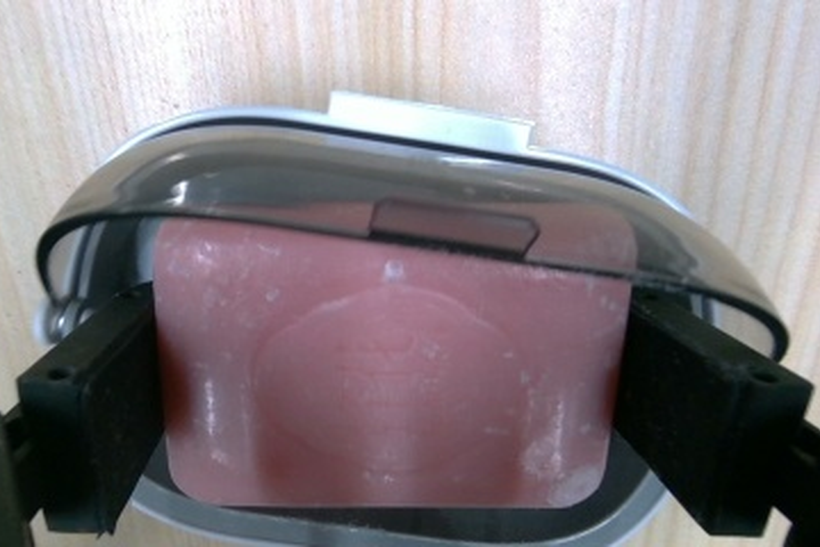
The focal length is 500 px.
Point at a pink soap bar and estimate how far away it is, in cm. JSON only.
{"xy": [390, 372], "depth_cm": 6.9}
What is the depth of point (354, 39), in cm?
11.8
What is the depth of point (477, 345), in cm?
6.9
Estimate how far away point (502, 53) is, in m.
0.118
